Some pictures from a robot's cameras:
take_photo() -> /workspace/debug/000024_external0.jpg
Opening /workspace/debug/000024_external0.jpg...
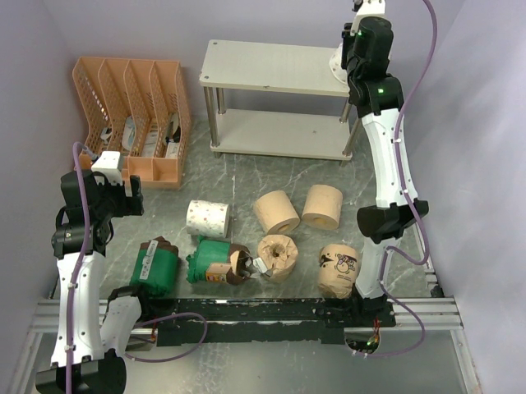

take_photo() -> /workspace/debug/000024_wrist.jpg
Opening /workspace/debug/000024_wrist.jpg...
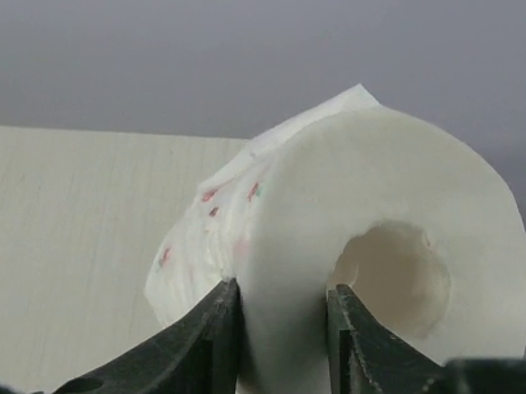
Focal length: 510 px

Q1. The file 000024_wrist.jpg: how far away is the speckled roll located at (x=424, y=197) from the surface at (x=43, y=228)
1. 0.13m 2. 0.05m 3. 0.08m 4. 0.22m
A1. 4.

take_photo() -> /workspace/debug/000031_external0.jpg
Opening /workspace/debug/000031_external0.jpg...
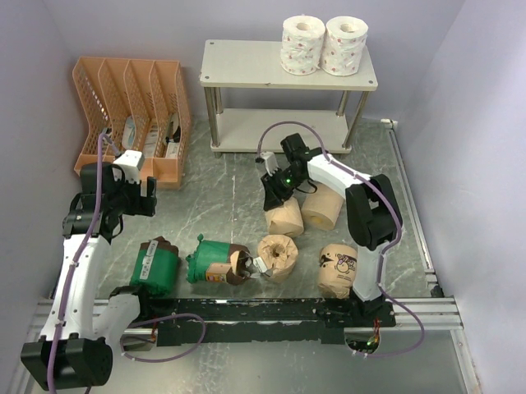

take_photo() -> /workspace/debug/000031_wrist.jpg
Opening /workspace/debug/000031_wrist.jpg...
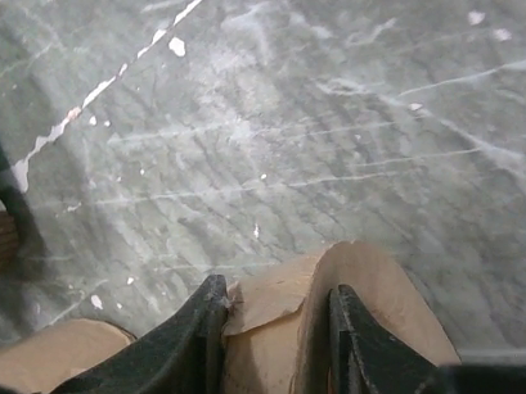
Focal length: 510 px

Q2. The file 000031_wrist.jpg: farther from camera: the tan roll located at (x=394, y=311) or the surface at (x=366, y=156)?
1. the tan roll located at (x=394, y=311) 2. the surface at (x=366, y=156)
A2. 2.

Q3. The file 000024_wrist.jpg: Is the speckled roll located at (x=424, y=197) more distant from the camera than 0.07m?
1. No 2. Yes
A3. 2.

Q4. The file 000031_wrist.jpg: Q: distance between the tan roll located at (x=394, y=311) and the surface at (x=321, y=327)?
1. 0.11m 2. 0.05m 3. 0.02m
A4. 2.

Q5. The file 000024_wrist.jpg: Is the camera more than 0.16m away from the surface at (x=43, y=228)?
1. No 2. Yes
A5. 2.

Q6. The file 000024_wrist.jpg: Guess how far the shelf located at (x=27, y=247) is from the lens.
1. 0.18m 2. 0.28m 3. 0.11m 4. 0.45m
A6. 2.

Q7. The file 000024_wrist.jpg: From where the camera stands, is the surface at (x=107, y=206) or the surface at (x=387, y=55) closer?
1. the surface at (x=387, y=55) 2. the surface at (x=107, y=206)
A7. 2.

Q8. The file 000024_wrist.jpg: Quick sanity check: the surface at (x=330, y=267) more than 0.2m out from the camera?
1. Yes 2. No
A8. 2.

